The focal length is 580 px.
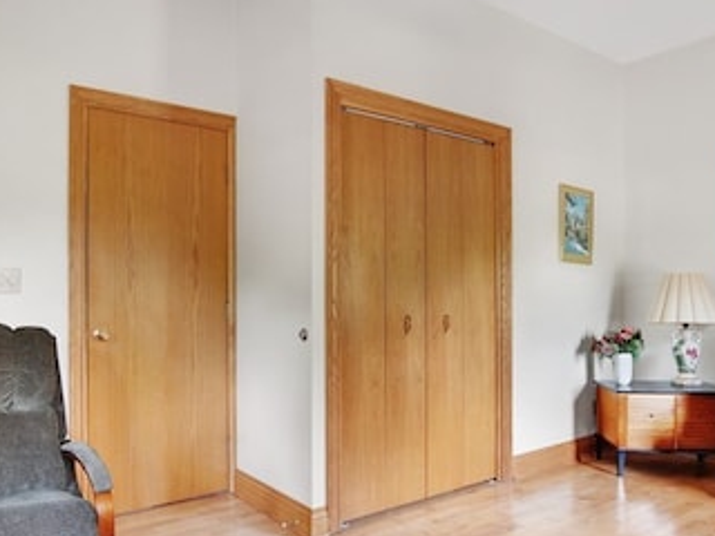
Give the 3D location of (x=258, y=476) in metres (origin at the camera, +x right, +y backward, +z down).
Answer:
(-0.54, -3.01, 1.11)

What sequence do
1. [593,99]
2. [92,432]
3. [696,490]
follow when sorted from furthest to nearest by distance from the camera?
1. [593,99]
2. [696,490]
3. [92,432]

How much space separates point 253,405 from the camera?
309 centimetres

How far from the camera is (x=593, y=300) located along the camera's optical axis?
426cm

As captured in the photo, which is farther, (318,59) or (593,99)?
(593,99)

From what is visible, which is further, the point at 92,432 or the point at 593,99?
the point at 593,99

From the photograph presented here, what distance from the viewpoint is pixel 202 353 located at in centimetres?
315

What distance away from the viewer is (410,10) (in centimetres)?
318

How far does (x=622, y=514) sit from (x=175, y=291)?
2.60 meters

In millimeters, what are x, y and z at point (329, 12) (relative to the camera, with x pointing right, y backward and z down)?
(-147, -2822, -1198)

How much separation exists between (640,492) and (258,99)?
3.08 m

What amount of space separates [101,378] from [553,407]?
2806 millimetres

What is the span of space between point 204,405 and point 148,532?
2.35ft

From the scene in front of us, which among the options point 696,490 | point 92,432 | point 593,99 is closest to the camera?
point 92,432

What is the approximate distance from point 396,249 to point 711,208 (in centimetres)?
242

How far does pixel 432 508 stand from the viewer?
3098 millimetres

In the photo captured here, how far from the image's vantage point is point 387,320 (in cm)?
302

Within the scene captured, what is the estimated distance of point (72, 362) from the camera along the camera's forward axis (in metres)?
2.70

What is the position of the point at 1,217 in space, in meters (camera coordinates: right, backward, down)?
(-1.62, -2.53, -0.22)

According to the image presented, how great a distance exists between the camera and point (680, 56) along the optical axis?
4.33 meters

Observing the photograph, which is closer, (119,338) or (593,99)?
(119,338)

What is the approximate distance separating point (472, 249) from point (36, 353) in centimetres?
234

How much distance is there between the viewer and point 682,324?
400 centimetres
